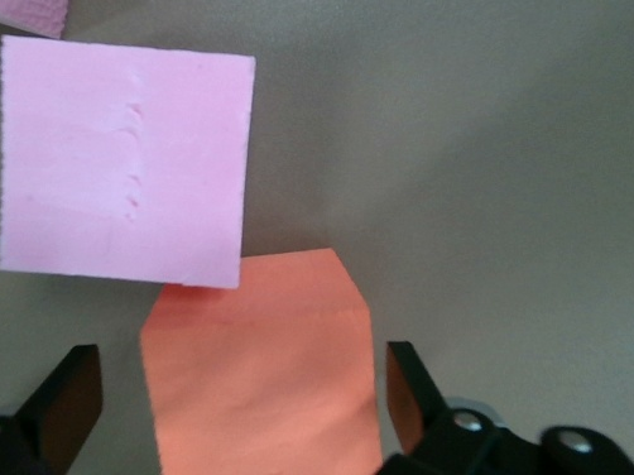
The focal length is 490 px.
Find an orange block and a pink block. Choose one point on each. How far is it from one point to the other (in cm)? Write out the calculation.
Orange block: at (262, 363), depth ≈ 12.8 cm
Pink block: at (124, 168), depth ≈ 12.3 cm
Offset in the image plane ≈ 6.1 cm
Depth offset = 12.8 - 12.3 = 0.5 cm
Straight-line distance = √(offset in the image plane² + depth offset²) = √(6.1² + 0.5²) = 6.1 cm
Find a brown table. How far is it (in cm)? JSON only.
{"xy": [475, 121], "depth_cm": 18.5}
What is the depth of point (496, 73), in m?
0.183
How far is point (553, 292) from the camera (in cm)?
19.4
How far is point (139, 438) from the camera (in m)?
0.191
